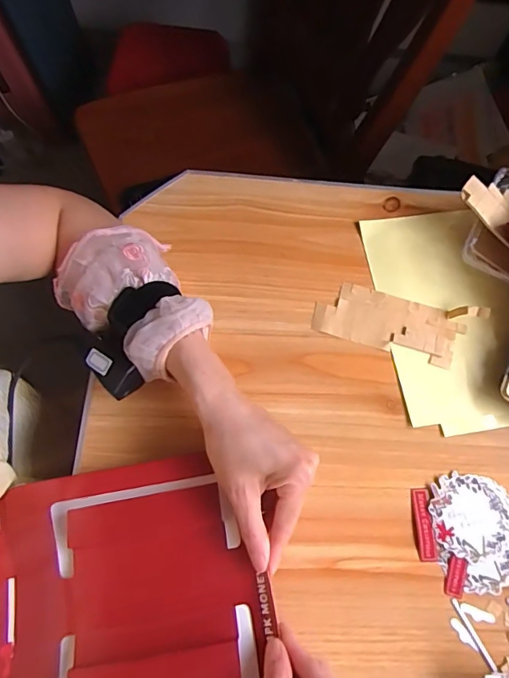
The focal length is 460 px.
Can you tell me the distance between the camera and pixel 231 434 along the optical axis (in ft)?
1.126

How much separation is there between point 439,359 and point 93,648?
1.261ft

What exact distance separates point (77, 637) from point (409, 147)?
111.8 cm

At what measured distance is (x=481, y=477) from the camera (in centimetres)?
41.5

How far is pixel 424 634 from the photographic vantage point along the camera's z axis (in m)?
0.372

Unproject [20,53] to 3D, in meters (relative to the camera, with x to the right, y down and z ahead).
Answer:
(-0.581, -0.711, 1.146)

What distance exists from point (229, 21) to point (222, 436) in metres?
1.337

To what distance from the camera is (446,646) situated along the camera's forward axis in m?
0.371

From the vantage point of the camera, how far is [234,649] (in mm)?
329

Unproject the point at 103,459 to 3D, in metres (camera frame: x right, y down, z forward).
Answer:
(-0.133, 0.106, 0.405)

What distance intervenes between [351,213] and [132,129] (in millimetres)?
672

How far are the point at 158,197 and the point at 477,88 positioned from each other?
3.089 feet

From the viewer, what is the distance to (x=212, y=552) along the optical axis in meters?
0.364

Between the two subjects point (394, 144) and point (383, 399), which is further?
point (394, 144)

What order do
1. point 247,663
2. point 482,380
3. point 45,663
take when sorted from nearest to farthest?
point 247,663, point 45,663, point 482,380

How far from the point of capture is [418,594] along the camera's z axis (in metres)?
0.383

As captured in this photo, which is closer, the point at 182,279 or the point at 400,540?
the point at 400,540

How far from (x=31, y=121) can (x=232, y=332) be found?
1214mm

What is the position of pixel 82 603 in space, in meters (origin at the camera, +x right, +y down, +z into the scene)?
(-0.134, 0.206, 0.359)

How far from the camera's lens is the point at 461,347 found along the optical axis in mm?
455

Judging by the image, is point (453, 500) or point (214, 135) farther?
point (214, 135)

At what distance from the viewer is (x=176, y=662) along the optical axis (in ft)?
1.078

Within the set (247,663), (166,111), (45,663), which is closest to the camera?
(247,663)
